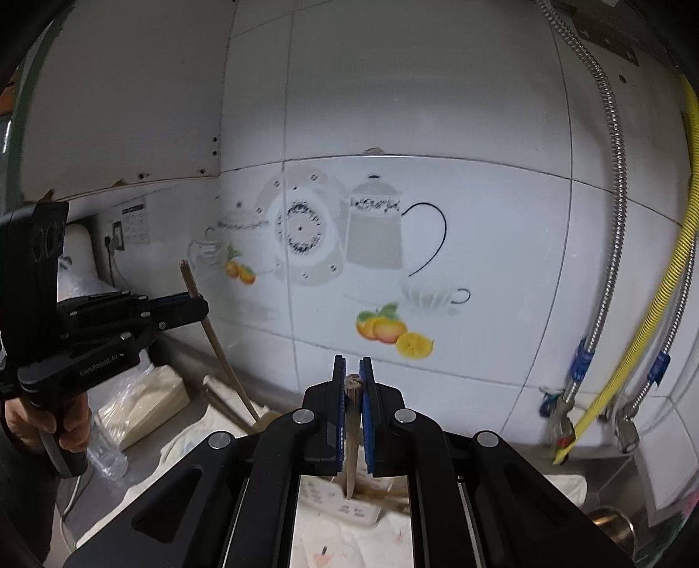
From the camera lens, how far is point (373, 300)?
0.317m

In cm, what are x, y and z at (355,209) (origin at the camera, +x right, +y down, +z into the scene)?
(0.8, -9.6, 28.6)

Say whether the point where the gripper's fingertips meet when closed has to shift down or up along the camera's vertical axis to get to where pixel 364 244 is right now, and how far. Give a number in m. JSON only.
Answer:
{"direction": "up", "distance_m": 0.096}

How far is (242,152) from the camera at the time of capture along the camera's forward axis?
31.3 centimetres

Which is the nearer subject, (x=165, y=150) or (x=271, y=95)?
(x=165, y=150)

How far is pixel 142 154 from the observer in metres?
0.216

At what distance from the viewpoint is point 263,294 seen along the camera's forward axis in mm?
383

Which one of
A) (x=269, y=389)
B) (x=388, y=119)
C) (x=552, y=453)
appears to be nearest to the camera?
(x=388, y=119)

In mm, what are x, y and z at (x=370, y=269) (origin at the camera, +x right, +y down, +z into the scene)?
(25, -31, 304)

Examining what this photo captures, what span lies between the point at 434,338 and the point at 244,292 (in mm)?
287

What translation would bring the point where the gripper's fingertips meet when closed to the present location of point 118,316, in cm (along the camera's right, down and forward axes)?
(-17.0, -2.3, 1.3)

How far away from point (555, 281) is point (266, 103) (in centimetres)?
40.8

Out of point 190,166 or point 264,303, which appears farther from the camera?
point 264,303

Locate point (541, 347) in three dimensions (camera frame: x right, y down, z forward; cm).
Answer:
(22.4, 5.9, 25.1)

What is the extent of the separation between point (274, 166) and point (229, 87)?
17.5 cm

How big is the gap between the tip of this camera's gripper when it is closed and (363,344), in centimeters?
21.8

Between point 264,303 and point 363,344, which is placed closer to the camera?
point 363,344

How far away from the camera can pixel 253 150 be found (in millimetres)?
306

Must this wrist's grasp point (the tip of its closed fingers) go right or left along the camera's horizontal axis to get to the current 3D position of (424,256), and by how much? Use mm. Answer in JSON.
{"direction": "right", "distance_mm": 79}

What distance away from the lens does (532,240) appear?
0.221 meters

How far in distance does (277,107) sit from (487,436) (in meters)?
0.374

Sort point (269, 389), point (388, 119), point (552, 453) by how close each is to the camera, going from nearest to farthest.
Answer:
point (388, 119), point (552, 453), point (269, 389)

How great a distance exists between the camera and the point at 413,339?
31.4cm

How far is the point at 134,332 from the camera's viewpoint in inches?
4.67

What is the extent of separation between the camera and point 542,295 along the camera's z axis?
0.234m

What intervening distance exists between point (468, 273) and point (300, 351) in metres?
0.261

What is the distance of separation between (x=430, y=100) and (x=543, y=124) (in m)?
0.120
